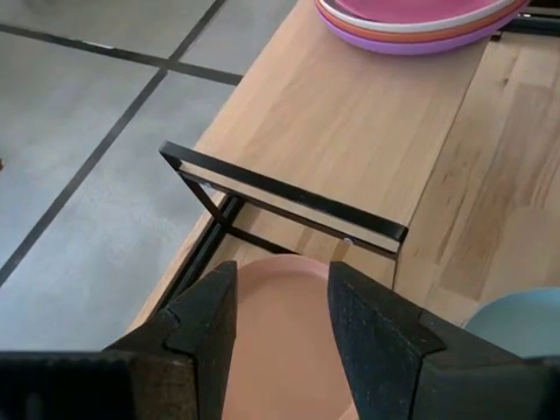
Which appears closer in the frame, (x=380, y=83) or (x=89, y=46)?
(x=380, y=83)

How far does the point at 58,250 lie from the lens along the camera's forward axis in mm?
1587

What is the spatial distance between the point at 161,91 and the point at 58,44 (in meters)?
1.13

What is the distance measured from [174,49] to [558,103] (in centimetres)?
210.4

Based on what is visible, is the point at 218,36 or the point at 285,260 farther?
the point at 218,36

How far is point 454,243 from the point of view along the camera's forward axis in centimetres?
40.6

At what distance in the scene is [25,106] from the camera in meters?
2.20

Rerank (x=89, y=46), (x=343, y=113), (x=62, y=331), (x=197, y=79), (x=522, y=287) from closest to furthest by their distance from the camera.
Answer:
(x=343, y=113) < (x=522, y=287) < (x=62, y=331) < (x=197, y=79) < (x=89, y=46)

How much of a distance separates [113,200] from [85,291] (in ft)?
1.40

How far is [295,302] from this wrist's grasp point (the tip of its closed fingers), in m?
0.31

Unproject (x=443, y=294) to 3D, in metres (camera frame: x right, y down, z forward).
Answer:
(0.161, 0.084, 0.383)

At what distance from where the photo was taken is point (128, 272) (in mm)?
1459

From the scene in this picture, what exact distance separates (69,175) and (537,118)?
191.3 cm

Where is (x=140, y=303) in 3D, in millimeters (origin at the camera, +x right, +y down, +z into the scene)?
(-524, 353, 1379)

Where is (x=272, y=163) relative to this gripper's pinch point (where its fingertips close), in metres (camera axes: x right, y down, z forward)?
(-0.009, -0.058, 0.207)

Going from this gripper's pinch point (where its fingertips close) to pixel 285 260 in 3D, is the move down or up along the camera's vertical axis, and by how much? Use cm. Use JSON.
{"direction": "down", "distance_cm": 3.6}

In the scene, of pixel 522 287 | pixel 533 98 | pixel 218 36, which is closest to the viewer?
pixel 522 287

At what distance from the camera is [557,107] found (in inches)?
18.16

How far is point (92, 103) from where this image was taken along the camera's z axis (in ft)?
6.79

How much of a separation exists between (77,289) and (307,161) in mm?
1477

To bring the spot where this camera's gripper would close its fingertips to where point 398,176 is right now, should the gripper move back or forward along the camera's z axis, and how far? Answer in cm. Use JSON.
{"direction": "forward", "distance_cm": 17.8}

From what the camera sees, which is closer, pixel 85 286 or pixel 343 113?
pixel 343 113

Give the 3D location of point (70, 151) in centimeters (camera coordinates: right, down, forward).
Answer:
(-109.9, -30.9, 190.1)

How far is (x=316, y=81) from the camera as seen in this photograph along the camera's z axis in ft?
1.16

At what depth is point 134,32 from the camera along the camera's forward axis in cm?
234.8

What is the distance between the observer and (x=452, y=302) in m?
0.38

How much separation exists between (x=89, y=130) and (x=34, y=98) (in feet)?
2.02
